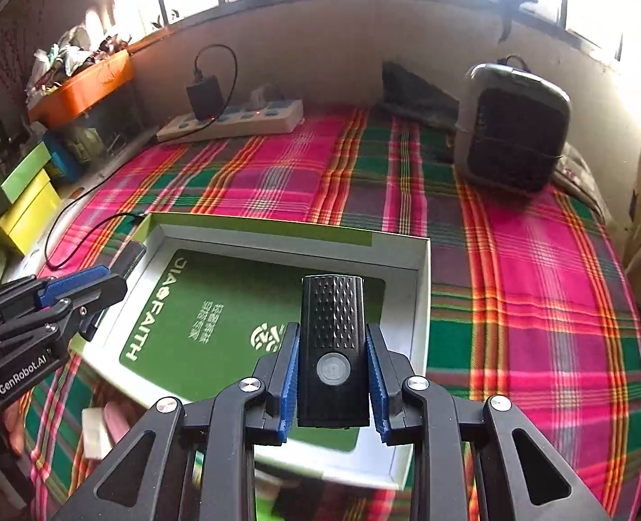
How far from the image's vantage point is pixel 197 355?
170mm

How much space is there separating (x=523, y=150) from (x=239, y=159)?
1.062ft

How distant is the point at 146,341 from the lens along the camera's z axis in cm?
17.8

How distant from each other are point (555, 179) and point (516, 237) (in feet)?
0.500

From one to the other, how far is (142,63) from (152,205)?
0.396 meters

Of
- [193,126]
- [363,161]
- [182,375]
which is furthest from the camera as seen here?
[193,126]

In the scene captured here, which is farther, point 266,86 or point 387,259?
point 266,86

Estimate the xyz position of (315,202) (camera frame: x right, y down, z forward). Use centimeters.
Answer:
(-0.5, -5.4, 25.6)

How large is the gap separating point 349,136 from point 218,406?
13.55 inches

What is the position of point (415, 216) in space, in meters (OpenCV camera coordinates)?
(0.084, -0.039, 0.233)

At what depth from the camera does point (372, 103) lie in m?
0.393

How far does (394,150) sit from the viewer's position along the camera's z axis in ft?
1.005

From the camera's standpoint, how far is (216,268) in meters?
0.215

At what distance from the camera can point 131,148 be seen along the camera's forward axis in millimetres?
444

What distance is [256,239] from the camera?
0.693 feet

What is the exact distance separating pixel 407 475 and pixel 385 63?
463 mm

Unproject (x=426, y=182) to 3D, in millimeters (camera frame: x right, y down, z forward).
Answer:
(109, -81, 265)

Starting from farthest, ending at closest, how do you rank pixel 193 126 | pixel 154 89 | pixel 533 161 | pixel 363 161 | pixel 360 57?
pixel 154 89 → pixel 193 126 → pixel 360 57 → pixel 363 161 → pixel 533 161

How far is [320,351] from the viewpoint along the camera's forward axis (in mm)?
103

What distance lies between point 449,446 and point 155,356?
19.7 centimetres

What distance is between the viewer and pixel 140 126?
1.597 feet

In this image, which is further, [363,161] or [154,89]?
[154,89]

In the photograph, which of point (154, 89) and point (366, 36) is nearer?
point (366, 36)
